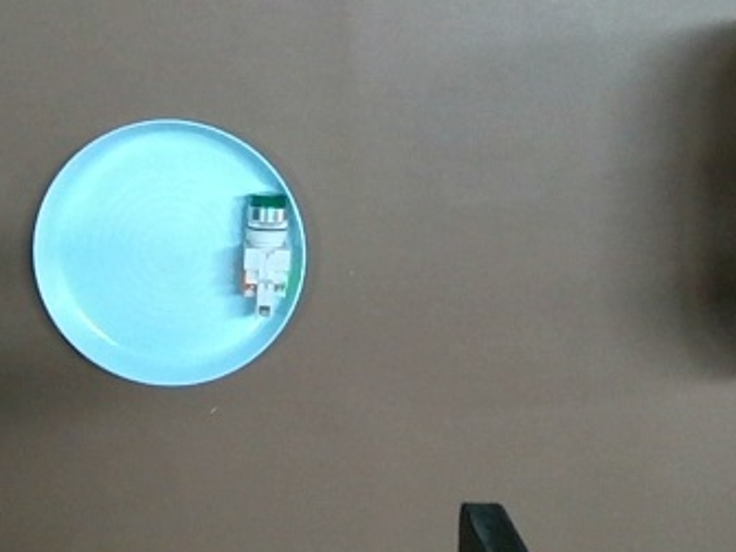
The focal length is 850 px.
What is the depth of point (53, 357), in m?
0.604
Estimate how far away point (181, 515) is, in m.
0.625
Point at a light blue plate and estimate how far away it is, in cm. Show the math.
Position in the image: (139, 227)
Edge pixels: (74, 156), (265, 347)
Span in pixels = √((265 - 74)² + (347 - 156)²) = 270 px
True span ≈ 18.5 cm
Depth = focal length · true span / span in pixels = 850 · 18.5 / 270 = 58.2 cm
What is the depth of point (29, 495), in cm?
62.0
